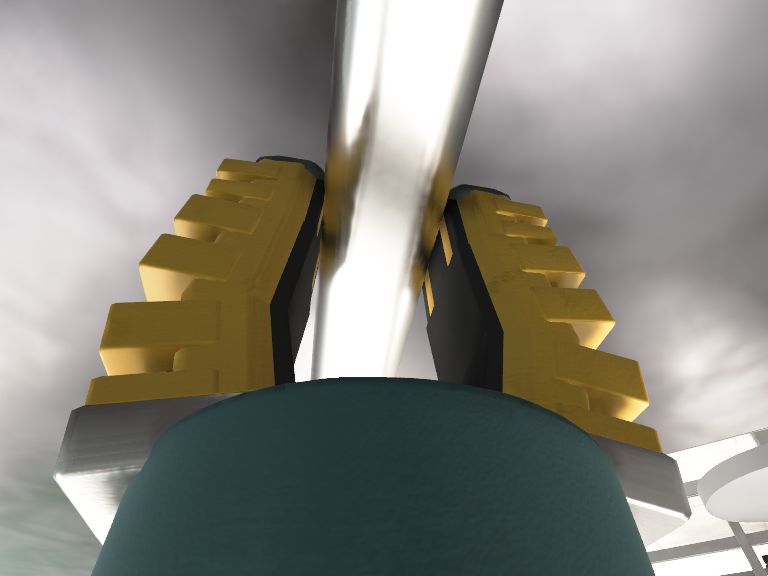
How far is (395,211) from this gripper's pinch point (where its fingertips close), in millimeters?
17

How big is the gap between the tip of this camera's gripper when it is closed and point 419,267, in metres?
0.012

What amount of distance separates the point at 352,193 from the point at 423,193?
1.6 cm

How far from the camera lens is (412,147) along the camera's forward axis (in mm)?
92

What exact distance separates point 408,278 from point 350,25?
59mm

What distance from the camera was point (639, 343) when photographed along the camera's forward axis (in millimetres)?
230

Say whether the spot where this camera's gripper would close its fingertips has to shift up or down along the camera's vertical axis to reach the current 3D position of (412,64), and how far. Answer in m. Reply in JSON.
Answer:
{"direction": "up", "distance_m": 0.030}

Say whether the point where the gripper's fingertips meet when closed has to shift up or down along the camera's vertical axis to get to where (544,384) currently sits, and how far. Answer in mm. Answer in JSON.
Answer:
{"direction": "down", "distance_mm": 25}

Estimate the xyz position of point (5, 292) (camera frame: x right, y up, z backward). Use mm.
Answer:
(-168, -2, -203)

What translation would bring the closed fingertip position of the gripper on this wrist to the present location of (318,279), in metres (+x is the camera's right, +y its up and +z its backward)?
(-0.017, -0.008, -0.010)

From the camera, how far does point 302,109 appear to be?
0.485 feet

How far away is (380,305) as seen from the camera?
0.123m

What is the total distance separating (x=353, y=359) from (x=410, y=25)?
92 mm

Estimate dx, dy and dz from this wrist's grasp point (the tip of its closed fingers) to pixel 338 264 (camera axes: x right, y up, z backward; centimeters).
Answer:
(-1.0, -0.4, 0.3)

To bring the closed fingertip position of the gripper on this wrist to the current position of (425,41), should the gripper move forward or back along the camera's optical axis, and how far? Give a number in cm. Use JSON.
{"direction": "back", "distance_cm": 3.9}

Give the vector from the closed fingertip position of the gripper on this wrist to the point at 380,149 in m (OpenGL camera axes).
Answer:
(0.001, 0.018, 0.025)

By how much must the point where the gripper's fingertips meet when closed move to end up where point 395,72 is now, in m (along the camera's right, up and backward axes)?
(0.004, 0.029, 0.036)

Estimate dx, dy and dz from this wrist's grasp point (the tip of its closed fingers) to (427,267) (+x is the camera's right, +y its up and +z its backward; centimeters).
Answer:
(1.3, -0.5, -0.3)

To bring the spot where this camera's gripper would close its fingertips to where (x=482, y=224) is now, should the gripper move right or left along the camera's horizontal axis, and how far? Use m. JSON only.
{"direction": "right", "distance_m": 0.024}

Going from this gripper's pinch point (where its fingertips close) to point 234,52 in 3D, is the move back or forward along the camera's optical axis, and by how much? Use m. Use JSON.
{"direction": "forward", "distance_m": 0.018}
